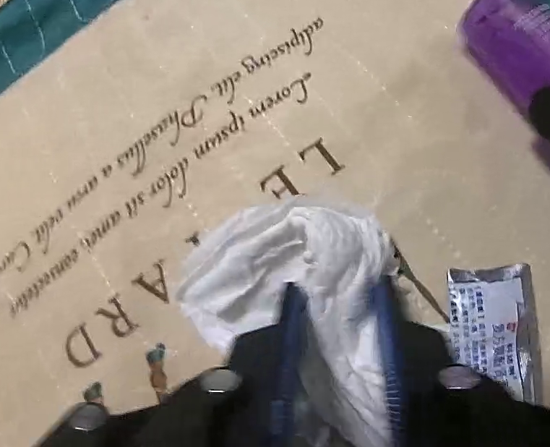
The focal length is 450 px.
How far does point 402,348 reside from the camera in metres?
0.090

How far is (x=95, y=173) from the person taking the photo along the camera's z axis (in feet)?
0.483

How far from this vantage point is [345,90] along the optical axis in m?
0.145

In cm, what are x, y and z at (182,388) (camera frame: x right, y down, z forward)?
(-1.8, 3.2, 8.1)

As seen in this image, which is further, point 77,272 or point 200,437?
point 77,272

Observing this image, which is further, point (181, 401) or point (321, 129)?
point (321, 129)

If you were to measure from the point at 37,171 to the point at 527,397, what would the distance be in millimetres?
182

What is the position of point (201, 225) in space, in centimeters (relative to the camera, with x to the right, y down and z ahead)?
(-2.3, 0.1, 14.0)

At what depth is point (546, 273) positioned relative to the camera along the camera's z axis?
12.3 cm

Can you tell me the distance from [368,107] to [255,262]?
6.4 cm

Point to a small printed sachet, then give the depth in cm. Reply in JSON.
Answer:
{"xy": [493, 330], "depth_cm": 11.1}

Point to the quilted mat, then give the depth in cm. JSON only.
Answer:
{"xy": [125, 113], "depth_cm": 15.2}

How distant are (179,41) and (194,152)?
48 mm

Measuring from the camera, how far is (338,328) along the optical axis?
114mm

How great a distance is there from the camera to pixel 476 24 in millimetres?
126

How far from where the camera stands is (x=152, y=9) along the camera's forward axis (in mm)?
162

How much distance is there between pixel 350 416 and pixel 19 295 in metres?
0.118

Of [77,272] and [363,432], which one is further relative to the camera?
[77,272]

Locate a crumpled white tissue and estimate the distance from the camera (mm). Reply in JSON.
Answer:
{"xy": [298, 258], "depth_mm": 125}

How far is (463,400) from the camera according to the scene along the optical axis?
0.232ft
